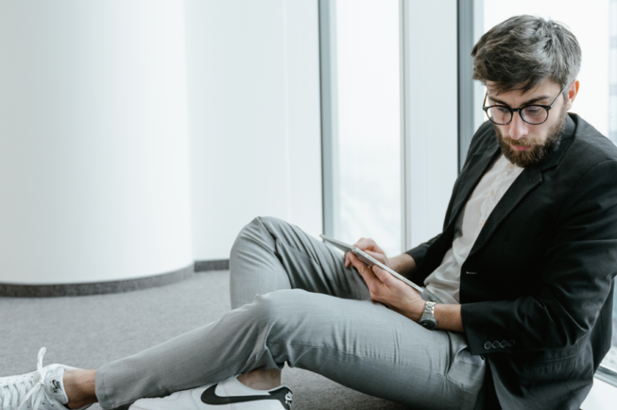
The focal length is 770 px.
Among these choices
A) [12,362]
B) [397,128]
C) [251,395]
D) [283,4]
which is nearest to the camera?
[251,395]

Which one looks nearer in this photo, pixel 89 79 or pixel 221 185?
pixel 89 79

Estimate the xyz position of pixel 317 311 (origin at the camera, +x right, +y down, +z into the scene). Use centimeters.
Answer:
(2, 20, 147)

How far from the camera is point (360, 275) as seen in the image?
1.80m

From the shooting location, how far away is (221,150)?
12.7 feet

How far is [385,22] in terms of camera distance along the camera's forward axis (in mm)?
3218

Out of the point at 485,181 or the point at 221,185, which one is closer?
the point at 485,181

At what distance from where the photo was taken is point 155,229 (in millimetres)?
3500

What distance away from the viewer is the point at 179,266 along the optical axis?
364 cm

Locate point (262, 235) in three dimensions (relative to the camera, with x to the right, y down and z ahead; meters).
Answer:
(-0.11, 0.07, 1.88)

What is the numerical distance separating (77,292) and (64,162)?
1.83ft

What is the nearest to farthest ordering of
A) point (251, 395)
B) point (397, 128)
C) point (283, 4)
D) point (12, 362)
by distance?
point (251, 395) → point (12, 362) → point (397, 128) → point (283, 4)

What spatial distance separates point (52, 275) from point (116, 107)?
76 centimetres

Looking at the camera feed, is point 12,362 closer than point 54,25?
Yes

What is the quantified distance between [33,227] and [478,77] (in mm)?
2428

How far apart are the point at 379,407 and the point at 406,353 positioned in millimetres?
389

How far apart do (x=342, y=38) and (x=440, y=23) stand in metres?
1.51

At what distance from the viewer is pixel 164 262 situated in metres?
3.56

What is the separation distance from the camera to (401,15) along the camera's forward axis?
95.7 inches

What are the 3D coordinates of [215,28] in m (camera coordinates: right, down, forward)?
(-0.45, -0.86, 3.80)

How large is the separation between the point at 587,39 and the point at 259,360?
111cm

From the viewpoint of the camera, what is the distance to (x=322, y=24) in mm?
3944

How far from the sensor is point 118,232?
11.2 ft
